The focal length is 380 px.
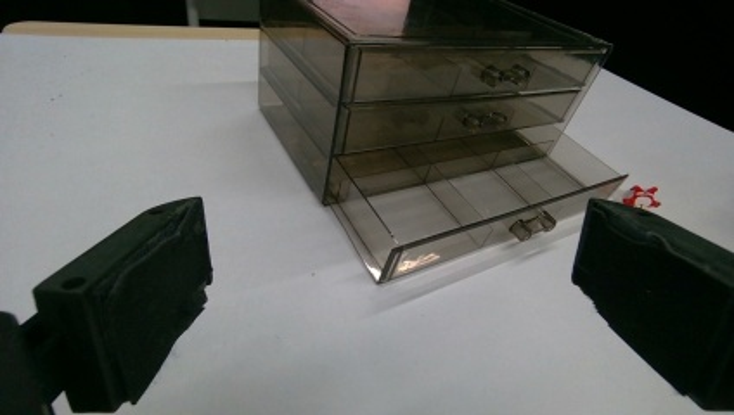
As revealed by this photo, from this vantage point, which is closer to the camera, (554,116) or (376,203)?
(376,203)

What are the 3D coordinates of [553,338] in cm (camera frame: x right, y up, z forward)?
(10.0, -7.0, 20.2)

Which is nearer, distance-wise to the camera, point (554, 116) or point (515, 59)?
point (515, 59)

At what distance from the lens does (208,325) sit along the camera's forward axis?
0.169 metres

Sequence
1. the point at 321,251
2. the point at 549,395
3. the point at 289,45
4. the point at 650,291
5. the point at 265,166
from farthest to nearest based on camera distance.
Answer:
1. the point at 265,166
2. the point at 289,45
3. the point at 321,251
4. the point at 549,395
5. the point at 650,291

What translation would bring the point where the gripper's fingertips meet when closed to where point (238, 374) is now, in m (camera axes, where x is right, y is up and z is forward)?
(-0.064, -0.062, 0.043)

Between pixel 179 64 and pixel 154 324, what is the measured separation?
350 mm

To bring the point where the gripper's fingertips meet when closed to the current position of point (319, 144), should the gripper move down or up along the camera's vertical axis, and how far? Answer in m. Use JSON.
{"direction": "up", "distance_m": 0.046}

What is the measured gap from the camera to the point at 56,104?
0.268 meters

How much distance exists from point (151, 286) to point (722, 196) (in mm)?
491

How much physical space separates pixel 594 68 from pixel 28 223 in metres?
0.387

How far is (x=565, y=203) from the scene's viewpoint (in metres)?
0.261

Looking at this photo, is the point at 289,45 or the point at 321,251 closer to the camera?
the point at 321,251

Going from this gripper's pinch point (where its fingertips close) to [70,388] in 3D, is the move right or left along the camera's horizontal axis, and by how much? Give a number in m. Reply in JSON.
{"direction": "left", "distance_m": 0.056}

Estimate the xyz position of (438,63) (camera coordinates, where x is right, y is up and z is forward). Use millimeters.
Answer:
(41, 83, 214)

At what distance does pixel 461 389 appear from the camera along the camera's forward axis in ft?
0.559

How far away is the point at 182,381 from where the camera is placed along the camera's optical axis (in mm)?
150

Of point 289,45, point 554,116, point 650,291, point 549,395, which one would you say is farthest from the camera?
point 554,116

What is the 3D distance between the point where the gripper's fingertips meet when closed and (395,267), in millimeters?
89

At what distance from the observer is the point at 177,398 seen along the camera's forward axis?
145 millimetres

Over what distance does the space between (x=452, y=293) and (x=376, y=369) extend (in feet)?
0.215

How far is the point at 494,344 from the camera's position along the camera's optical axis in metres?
0.192

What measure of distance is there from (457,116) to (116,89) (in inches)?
10.54

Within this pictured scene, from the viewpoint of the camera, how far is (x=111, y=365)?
0.058m

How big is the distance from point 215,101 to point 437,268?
23.0 centimetres

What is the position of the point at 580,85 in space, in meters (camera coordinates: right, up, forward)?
(0.173, 0.099, 0.303)

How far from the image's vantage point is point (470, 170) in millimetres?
300
